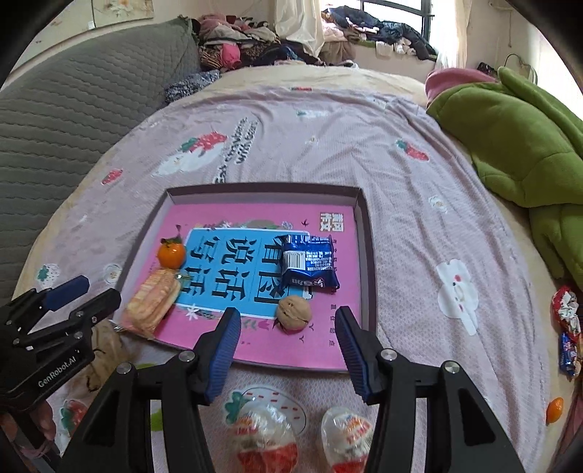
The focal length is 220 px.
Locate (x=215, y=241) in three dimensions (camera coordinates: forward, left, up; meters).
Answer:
(0.281, 0.095, 0.017)

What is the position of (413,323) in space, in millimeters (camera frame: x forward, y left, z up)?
(203, -131, -72)

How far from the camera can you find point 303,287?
0.238 metres

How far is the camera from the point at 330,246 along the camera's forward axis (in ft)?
0.772

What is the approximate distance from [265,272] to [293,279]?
3.9cm

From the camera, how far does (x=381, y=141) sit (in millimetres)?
385

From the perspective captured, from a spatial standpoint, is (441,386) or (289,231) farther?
(289,231)

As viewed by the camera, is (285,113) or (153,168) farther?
(285,113)

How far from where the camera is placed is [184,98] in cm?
79.9

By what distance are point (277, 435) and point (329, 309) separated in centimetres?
13.3

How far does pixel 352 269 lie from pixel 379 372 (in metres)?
0.178

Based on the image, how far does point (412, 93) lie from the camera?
68.4 cm

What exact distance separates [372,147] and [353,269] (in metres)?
0.275

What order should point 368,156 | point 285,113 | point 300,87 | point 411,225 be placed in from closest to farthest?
point 411,225 → point 368,156 → point 285,113 → point 300,87

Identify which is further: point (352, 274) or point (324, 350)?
point (352, 274)

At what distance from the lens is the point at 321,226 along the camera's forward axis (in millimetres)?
280

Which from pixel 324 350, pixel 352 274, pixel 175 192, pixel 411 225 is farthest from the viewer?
pixel 175 192

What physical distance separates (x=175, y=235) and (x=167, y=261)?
0.063m

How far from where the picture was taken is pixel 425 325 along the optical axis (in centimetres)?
19.9

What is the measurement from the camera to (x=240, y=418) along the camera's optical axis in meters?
0.135

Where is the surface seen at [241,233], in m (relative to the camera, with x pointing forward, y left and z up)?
(0.284, 0.062, 0.027)

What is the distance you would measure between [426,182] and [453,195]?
5.5cm

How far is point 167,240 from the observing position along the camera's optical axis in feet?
0.817
